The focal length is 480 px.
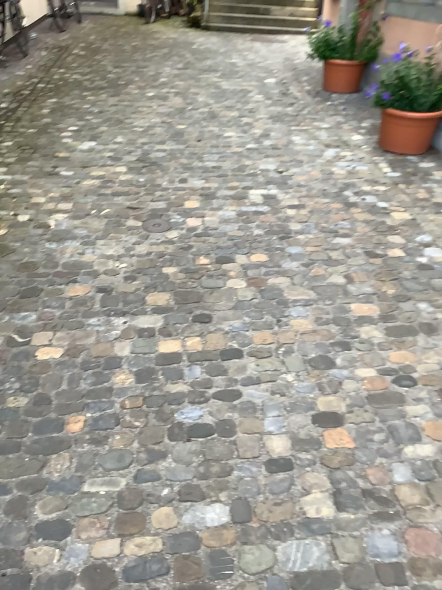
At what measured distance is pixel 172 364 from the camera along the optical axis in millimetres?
2055

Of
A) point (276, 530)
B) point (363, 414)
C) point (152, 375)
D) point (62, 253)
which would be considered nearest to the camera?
point (276, 530)

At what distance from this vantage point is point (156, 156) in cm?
394

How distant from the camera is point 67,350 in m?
2.11

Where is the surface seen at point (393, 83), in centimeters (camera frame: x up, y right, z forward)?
(170, 144, 400)

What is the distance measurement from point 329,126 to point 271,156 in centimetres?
105

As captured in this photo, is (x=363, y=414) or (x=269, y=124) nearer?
(x=363, y=414)

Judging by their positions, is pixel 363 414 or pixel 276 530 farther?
pixel 363 414

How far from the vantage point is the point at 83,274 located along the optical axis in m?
2.58

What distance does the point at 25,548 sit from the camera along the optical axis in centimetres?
143

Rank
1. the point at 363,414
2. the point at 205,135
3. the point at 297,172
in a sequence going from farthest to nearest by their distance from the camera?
1. the point at 205,135
2. the point at 297,172
3. the point at 363,414

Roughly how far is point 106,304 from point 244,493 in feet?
3.89

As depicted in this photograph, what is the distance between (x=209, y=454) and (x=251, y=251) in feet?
4.51

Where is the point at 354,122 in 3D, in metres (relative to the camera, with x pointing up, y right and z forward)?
(1.66, 1.35, 4.82)

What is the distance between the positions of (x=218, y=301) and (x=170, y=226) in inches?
32.4

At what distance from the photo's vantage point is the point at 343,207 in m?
3.28

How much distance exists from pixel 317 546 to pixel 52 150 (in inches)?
144

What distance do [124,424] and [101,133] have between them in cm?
328

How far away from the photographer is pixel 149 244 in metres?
2.83

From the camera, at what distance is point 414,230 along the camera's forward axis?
3.04 meters

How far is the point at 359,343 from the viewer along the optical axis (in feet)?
7.14

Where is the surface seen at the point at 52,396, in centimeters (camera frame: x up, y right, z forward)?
(-42, -66, 189)
